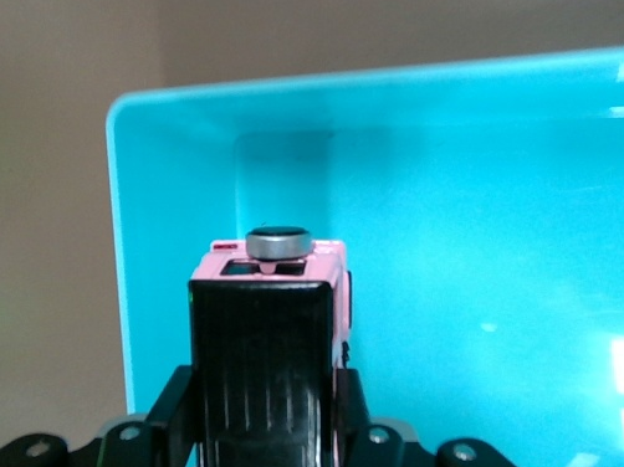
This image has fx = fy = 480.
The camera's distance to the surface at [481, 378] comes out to 276 millimeters.
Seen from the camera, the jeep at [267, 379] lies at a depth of 138 millimeters.
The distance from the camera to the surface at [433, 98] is 210 millimeters.
